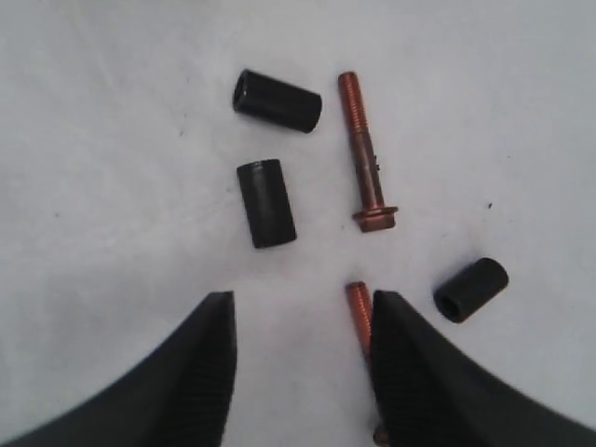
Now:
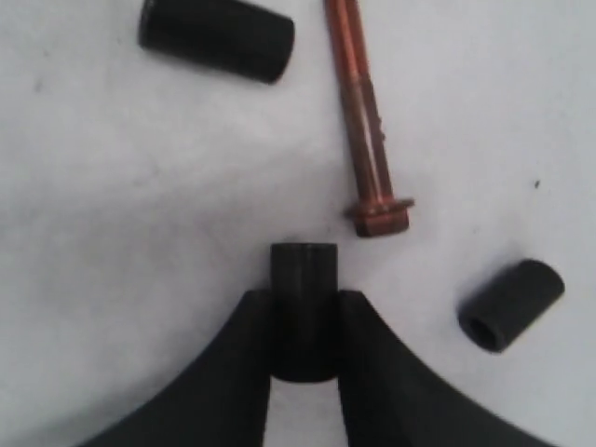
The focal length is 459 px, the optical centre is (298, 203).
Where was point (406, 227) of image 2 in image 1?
[393, 226]
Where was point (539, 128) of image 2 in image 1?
[489, 167]
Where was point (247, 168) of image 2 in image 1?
[291, 184]
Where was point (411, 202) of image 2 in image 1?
[396, 208]
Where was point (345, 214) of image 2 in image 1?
[353, 217]
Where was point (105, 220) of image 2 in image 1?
[210, 211]
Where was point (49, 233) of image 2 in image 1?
[180, 216]
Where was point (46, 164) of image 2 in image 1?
[180, 176]
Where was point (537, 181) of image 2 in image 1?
[490, 203]
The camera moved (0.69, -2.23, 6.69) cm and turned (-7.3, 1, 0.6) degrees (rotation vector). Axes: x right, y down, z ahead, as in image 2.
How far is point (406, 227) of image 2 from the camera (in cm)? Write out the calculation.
Same point in image 1: (393, 226)
Lens distortion: small
With the camera's turn undone = (393, 226) rotated by (7.3, -1, -0.6) degrees = (385, 166)
Disparity in y = 166 - 227 = -61 px
Pixels from centre = 166 - 203 = -37 px
Depth = (focal length * move down - pixels from centre * move ahead) / disparity = (459 * (-2.23) - (-37) * 6.69) / (-61) = (-1023.57 - (-247.53)) / (-61) = -776.04 / (-61) = 12.7 cm
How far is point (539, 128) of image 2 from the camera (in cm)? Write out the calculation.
Same point in image 1: (489, 167)
Lens distortion: small
With the camera's turn undone = (489, 167) rotated by (7.3, -1, -0.6) degrees = (482, 106)
Disparity in x = 482 - 539 = -57 px
Pixels from centre = 482 - 298 = 184 px
Depth = (focal length * move right - pixels from centre * move ahead) / disparity = (459 * 0.69 - 184 * 6.69) / (-57) = (316.71 - 1230.96) / (-57) = -914.25 / (-57) = 16.0 cm
